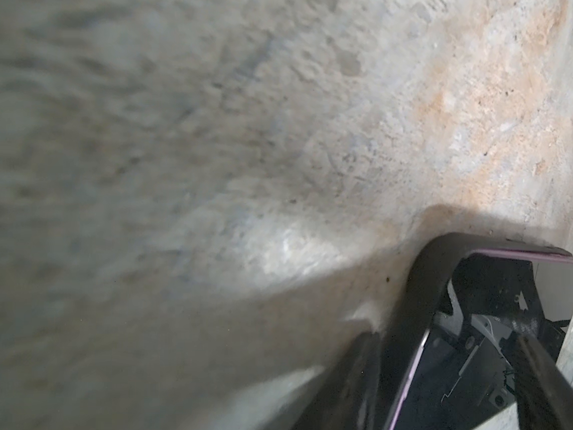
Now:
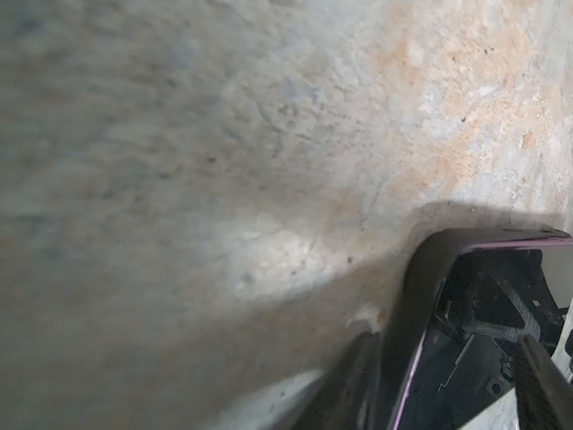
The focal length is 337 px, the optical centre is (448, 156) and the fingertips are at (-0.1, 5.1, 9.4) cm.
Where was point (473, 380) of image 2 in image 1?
[476, 391]
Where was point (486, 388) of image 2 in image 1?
[489, 400]
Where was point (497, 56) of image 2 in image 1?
[516, 96]
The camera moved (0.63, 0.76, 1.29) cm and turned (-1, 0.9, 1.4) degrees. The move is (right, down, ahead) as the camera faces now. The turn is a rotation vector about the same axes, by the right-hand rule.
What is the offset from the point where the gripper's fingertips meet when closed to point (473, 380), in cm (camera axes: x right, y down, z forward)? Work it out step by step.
Same point in image 1: (476, 391)
Lens distortion: small
Corrected for the turn = (476, 391) rotated by (1, -0.9, -1.4) degrees = (476, 381)
Shift in x = 476 - 473 = 3 px, too small to triangulate
Estimated depth ≈ 12.5 cm
Right of the camera ≈ 0.9 cm
Down from the camera ≈ 7.7 cm
From the fingertips = (right, down, depth) - fingertips = (0.9, 7.7, 12.5) - (-0.1, 5.1, 9.4) = (1.0, 2.6, 3.1) cm
Between the fingers? no
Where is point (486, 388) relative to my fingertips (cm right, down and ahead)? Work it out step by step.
Same point in image 1: (489, 400)
Lens distortion: small, but non-square pixels can throw off triangulation
Estimated depth ≈ 13.6 cm
Right of the camera ≈ 1.6 cm
Down from the camera ≈ 8.7 cm
From the fingertips = (right, down, depth) - fingertips = (1.6, 8.7, 13.6) - (-0.1, 5.1, 9.4) = (1.7, 3.6, 4.2) cm
Between the fingers? no
